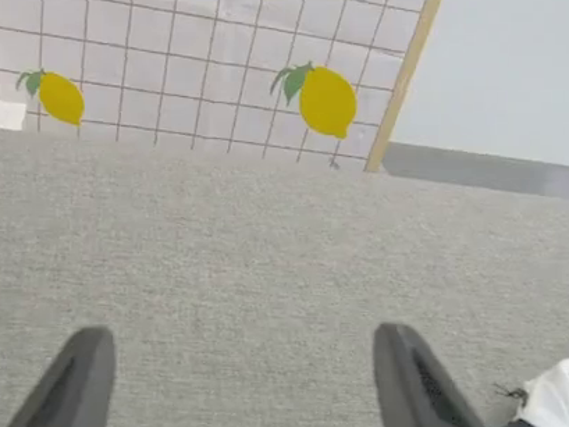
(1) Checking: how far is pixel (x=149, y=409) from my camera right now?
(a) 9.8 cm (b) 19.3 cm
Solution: (b) 19.3 cm
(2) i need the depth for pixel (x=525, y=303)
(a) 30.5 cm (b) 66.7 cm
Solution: (a) 30.5 cm
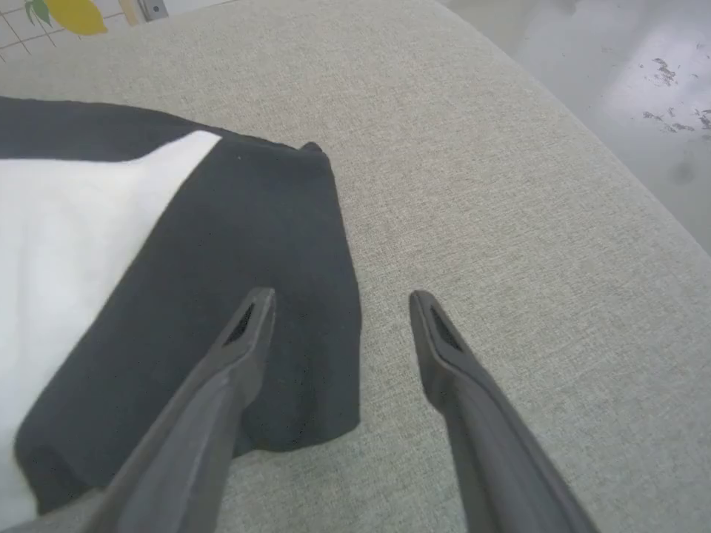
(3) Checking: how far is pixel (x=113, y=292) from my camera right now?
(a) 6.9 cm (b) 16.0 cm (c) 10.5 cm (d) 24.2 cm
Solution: (b) 16.0 cm
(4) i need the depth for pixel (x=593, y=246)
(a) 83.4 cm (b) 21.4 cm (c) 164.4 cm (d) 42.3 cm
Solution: (b) 21.4 cm
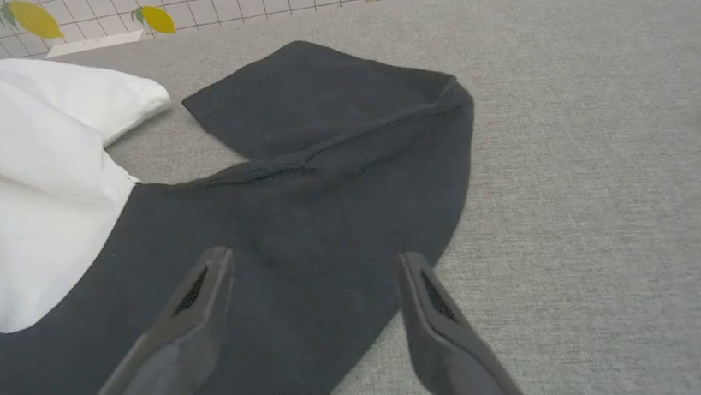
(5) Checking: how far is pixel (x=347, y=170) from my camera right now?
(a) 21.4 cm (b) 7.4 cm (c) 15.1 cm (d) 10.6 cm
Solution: (a) 21.4 cm
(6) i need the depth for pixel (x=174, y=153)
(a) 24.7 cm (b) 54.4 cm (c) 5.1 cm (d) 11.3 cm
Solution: (a) 24.7 cm
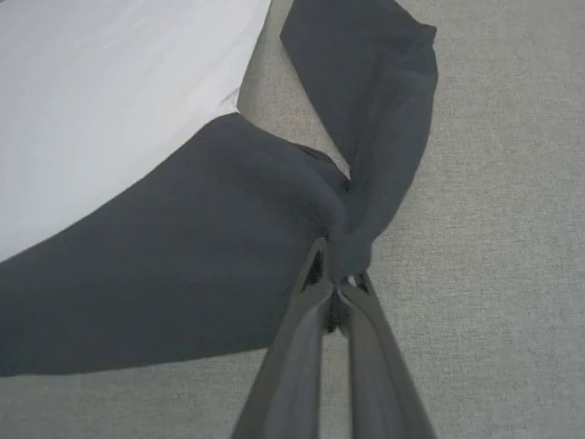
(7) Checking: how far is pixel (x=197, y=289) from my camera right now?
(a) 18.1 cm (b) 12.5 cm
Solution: (a) 18.1 cm
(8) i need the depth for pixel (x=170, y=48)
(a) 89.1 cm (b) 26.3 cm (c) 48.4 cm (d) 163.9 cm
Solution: (b) 26.3 cm
